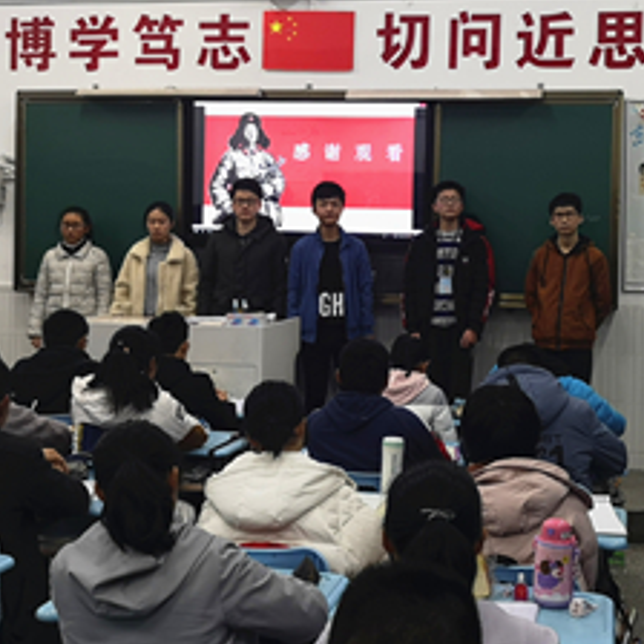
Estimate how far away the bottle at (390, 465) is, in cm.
342.3
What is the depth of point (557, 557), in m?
2.678
